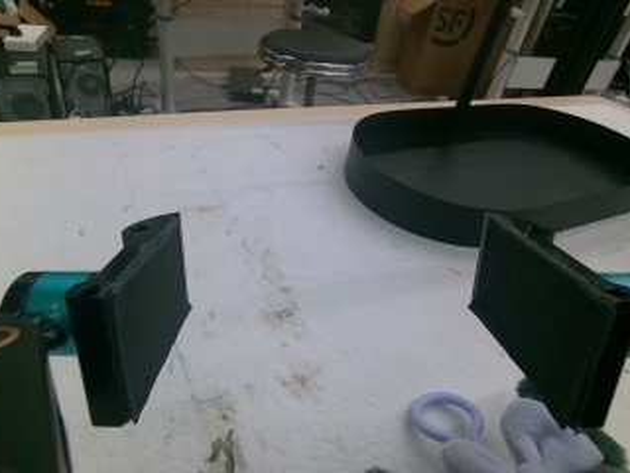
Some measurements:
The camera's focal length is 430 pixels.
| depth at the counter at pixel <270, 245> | 25.5 cm. |
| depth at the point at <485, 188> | 35.5 cm. |
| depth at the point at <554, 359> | 8.3 cm. |
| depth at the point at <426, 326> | 22.3 cm. |
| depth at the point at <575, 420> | 7.9 cm. |
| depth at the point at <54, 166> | 28.8 cm. |
